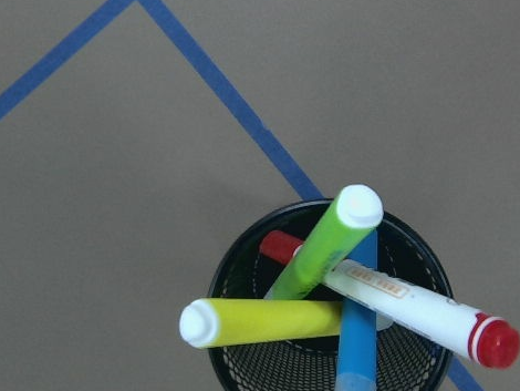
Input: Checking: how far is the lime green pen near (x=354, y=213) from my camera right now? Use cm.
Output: 16 centimeters
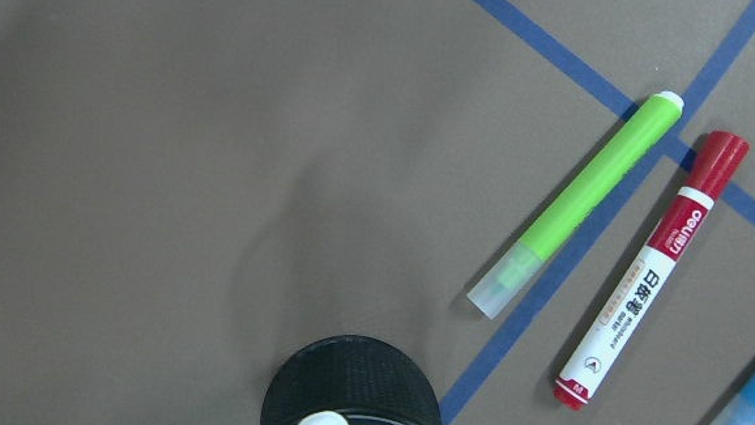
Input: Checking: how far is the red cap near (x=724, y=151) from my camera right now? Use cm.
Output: 28 centimeters
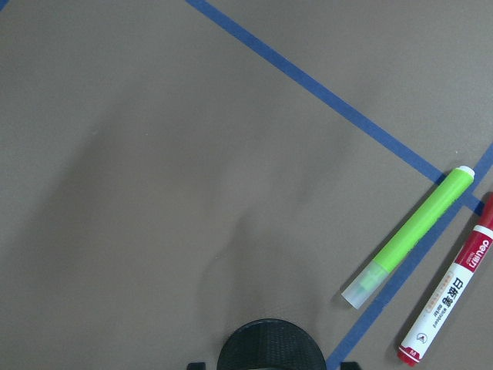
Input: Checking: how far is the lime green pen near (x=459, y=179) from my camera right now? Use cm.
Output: 26 centimeters
